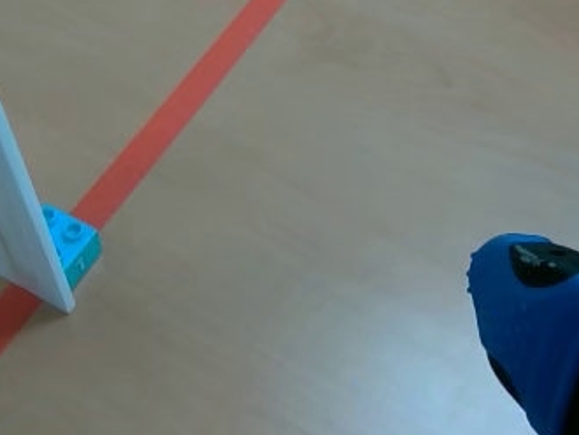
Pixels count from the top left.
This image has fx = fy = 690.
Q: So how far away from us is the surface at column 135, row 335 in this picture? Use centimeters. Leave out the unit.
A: 33.0
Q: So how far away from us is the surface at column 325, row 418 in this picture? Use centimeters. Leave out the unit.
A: 31.5
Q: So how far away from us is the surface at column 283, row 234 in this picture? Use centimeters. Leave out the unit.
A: 36.5
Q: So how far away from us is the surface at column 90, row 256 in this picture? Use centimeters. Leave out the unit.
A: 34.2
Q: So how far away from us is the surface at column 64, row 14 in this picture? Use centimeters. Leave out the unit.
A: 44.3
